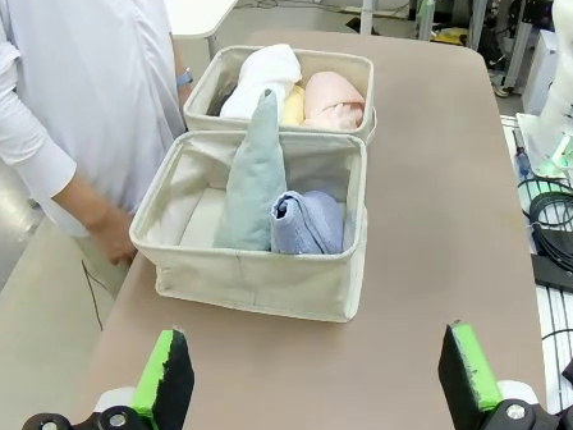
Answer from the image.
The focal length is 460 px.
Of the teal-green towel at (255,170) and the point at (47,371), the camera is closer to the teal-green towel at (255,170).
Taking depth into account, the point at (123,332) and the teal-green towel at (255,170) are 28.1 centimetres apart.
By my estimate, the point at (370,44) is 108.1 centimetres from the camera.
The depth of the point at (47,420) is 9.3 centimetres.
The point at (54,337) and the point at (559,311) differ in depth, and the closer of them is the point at (559,311).
The point at (105,218) appears at a camera distance of 70.8 centimetres.
The z-distance from the camera to the point at (123,332) is 59.0 centimetres.
